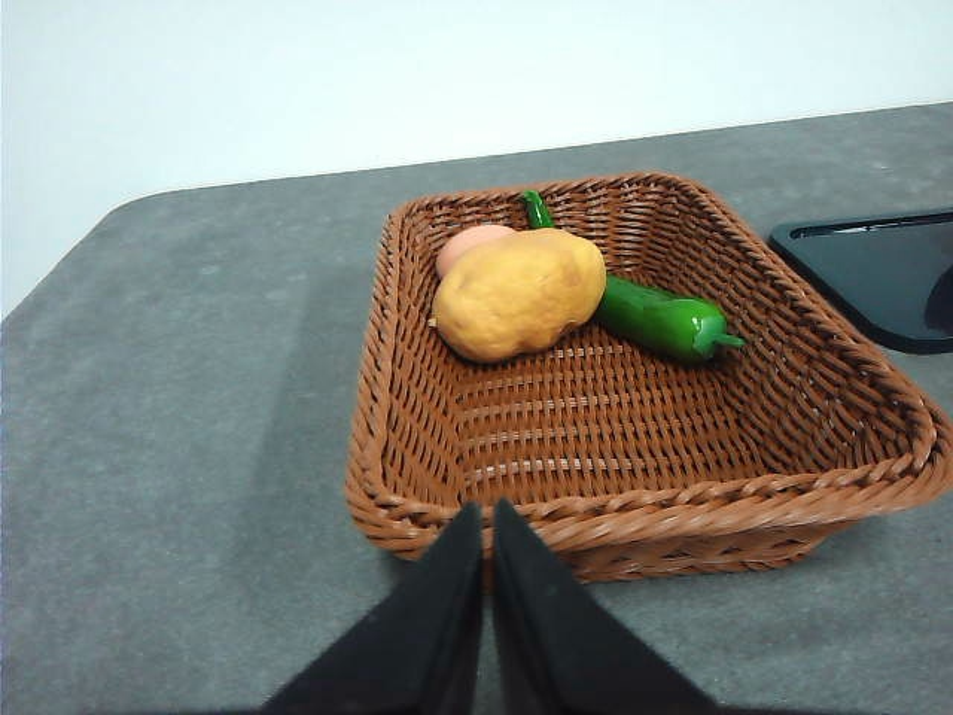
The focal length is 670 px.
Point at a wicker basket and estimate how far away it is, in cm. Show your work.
Location: (836, 431)
Endpoints: (361, 376), (904, 376)
Size in the image = 904 - 361 = 543 px
Real size ~ 19.5 cm
Depth = focal length * real size / size in the image = 670 * 19.5 / 543 = 24.1 cm
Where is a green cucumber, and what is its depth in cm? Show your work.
Location: (657, 318)
Endpoints: (661, 357), (678, 295)
Size in the image = sqrt((678 - 661)**2 + (357 - 295)**2) = 64 px
Real size ~ 3.2 cm
Depth = focal length * real size / size in the image = 670 * 3.2 / 64 = 33.5 cm
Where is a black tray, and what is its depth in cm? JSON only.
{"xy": [879, 277], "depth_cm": 42.1}
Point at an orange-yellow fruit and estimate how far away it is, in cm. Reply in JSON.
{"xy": [518, 292], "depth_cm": 32.8}
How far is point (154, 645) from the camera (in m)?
0.24
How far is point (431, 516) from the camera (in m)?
0.20
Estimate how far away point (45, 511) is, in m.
0.30
